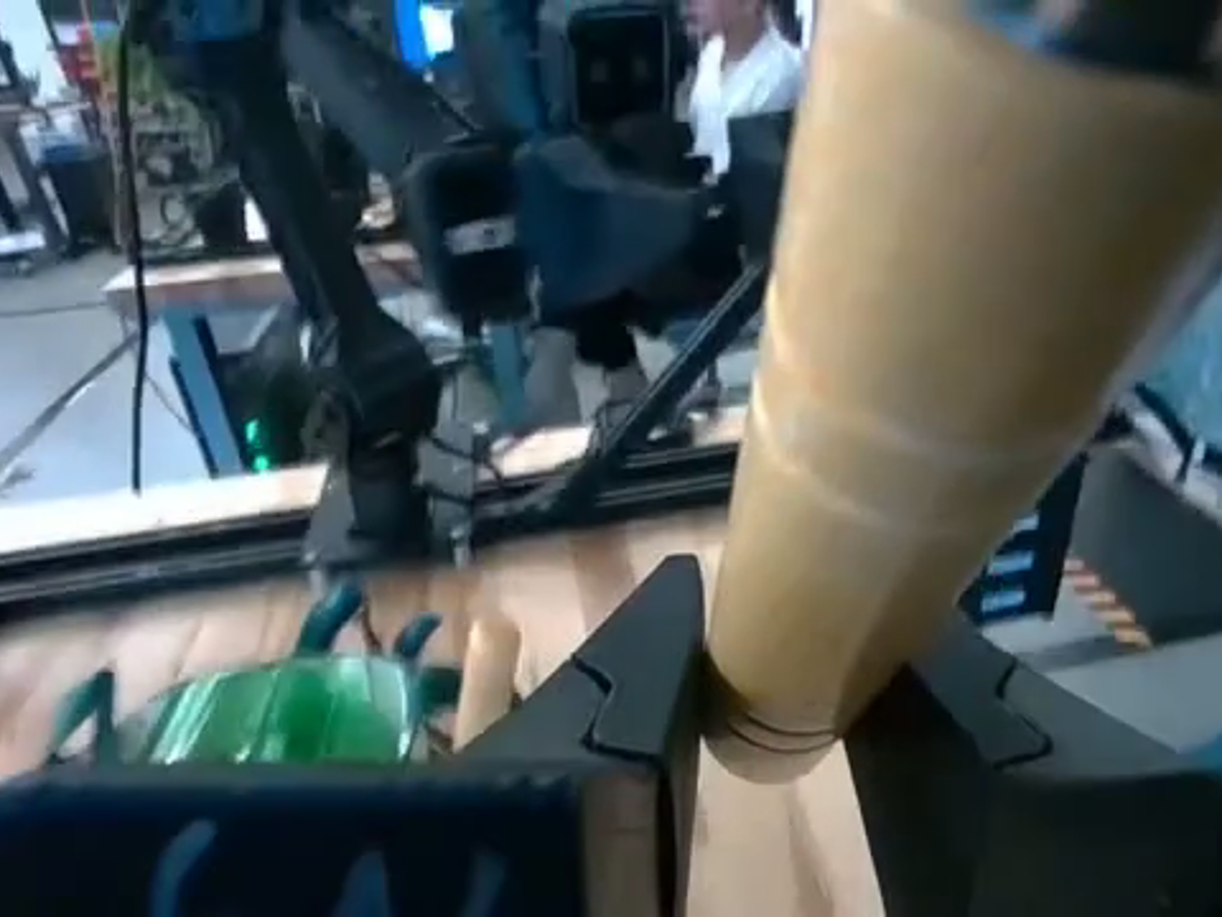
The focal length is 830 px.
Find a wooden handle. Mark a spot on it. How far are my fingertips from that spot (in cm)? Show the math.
Where the fingertips would meet: at (769, 608), depth ≈ 11.0 cm
Wooden handle: at (1029, 194), depth ≈ 3.7 cm
Forward = object depth − fingertip depth = 3.7 − 11.0 = -7.3 cm
Right of the fingertips ≈ 0.5 cm
Down from the fingertips ≈ -3.1 cm
Distance = √(forward² + right² + down²) = √((-7.3)² + 0.5² + (-3.1)²) = 7.9 cm
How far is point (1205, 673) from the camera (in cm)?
180.9
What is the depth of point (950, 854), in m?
0.070
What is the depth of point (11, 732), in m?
0.496
